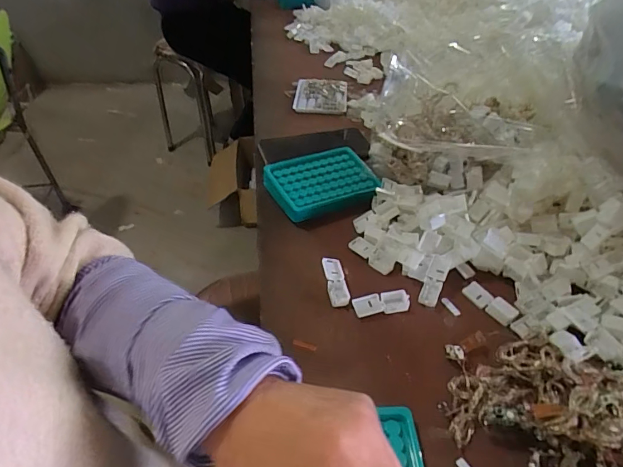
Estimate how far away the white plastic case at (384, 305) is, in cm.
42.5
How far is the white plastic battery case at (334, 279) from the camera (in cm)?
44.5
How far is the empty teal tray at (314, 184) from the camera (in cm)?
55.7
